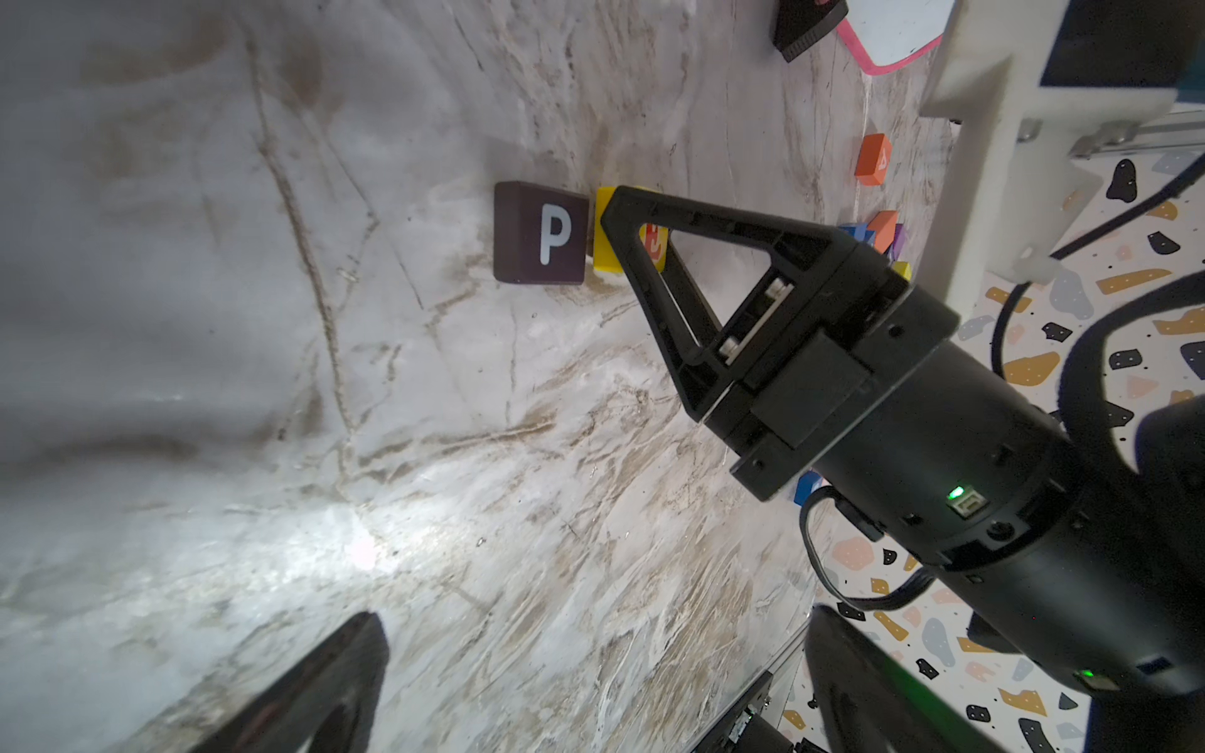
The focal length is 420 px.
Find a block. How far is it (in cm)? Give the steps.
Pixel: (541, 218)
Endpoints: (494, 232), (587, 233)
Apparent size = sqrt((587 - 494)^2 + (233 - 232)^2) = 93 px
Actual size ≈ 3.3 cm
Distance = focal length * actual size / apparent size = 420 * 3.3 / 93 = 14.9 cm
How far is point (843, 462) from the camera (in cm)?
12.6
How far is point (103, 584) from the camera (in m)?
0.10
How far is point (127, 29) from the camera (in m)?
0.08
